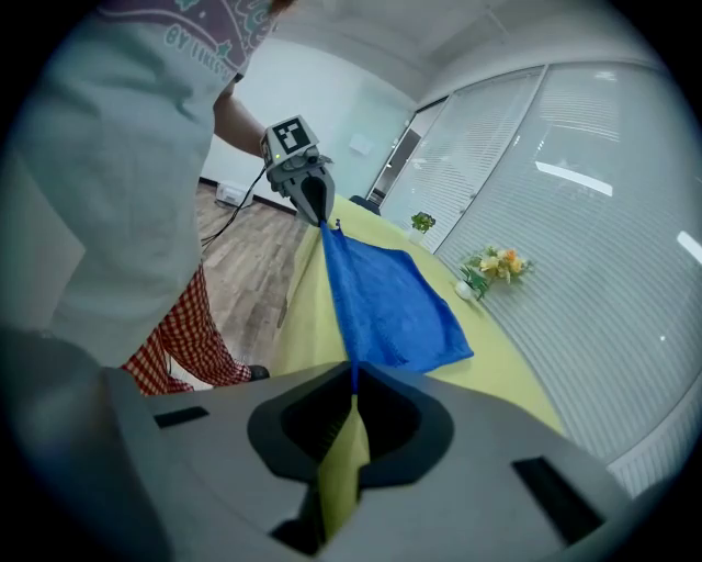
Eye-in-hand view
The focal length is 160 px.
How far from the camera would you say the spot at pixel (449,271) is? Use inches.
Its depth is about 26.3 in.

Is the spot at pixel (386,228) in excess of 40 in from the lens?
No.

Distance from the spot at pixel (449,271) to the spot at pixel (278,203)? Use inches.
approx 98.7 in

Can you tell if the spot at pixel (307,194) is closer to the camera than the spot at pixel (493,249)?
Yes.

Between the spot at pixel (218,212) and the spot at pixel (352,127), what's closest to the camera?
the spot at pixel (218,212)

